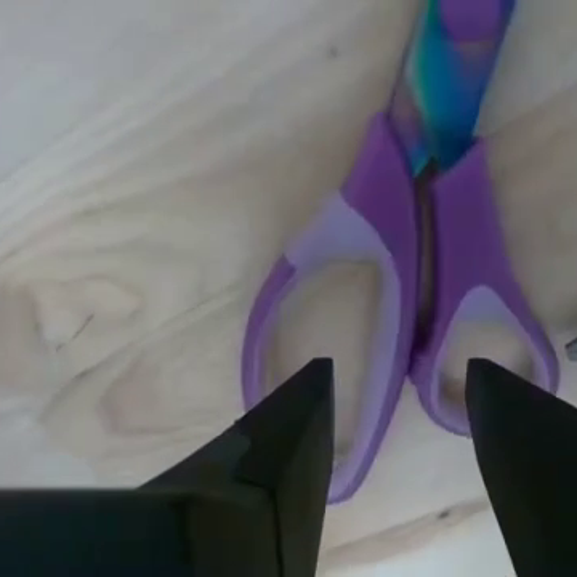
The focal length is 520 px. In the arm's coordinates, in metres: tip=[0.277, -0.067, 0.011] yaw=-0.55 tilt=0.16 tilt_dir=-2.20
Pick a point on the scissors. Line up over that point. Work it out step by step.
Scissors: at (420, 141)
Spot straight below the gripper: (400, 354)
Gap right in the picture ≈ 0.003 m
Gap up in the picture ≈ 0.047 m
Picture right, in the arm's axes = (cos(yaw), sin(yaw)) = (cos(-0.55), sin(-0.55)) = (0.853, -0.523)
Picture up, in the arm's axes = (-sin(yaw), cos(yaw)) = (0.523, 0.853)
Move = gap right × picture right + gap up × picture up = 0.003 × (0.853, -0.523) + 0.047 × (0.523, 0.853) = (0.027, 0.039) m
New position = tip + move = (0.277, -0.067) + (0.027, 0.039) = (0.304, -0.028) m
Length of the move = √(0.027² + 0.039²) = 0.047 m
Lined up before the move (within 0.02 m)? 0.047 ≥ 0.02, so no
